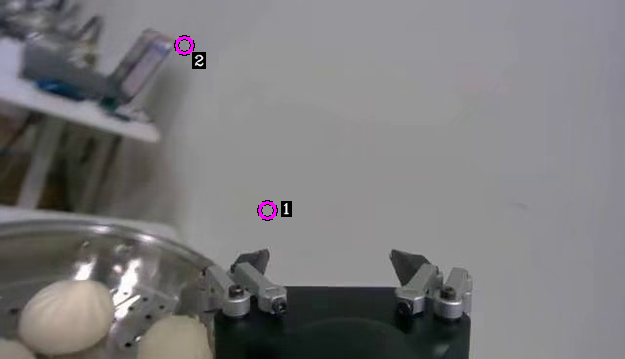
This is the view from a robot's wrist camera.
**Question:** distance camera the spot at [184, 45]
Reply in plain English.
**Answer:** It's about 1226mm away.

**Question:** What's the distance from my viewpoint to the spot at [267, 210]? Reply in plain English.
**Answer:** Around 658mm.

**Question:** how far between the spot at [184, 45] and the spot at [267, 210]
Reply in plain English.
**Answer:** Roughly 912mm in a straight line.

